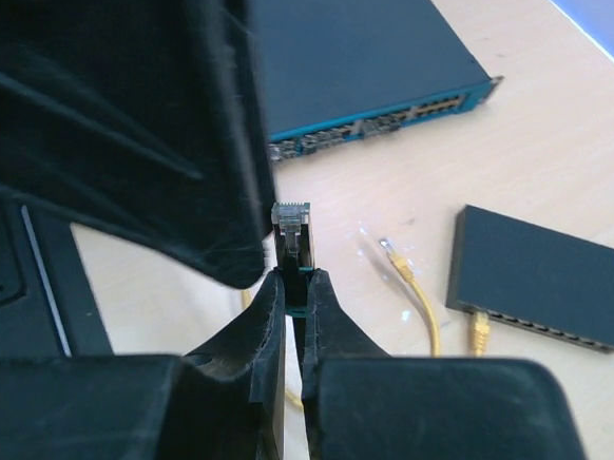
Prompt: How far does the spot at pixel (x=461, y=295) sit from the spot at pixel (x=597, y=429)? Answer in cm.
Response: Close to 15.9 cm.

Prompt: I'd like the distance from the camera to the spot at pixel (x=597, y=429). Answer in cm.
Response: The spot at pixel (x=597, y=429) sits about 34.4 cm away.

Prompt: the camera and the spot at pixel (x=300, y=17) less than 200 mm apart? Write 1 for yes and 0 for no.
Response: 0

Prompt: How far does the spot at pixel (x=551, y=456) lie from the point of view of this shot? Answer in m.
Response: 0.029 m or so.

